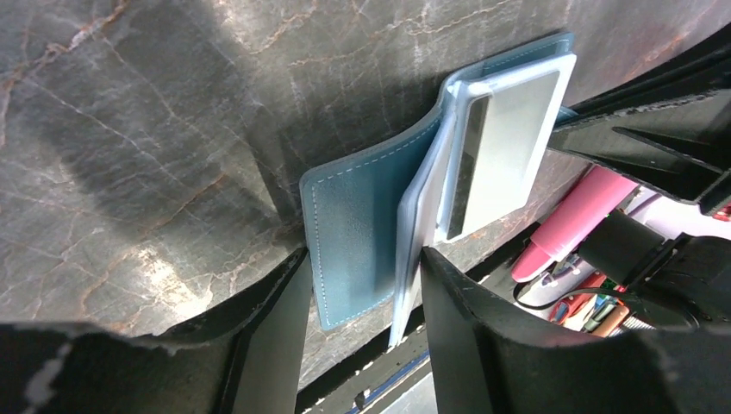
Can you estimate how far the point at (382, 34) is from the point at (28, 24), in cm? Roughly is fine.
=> 9
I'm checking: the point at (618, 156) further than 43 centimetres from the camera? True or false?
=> false
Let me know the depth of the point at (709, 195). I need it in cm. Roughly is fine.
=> 18
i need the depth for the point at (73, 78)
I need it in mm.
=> 80
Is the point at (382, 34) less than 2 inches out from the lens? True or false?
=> false
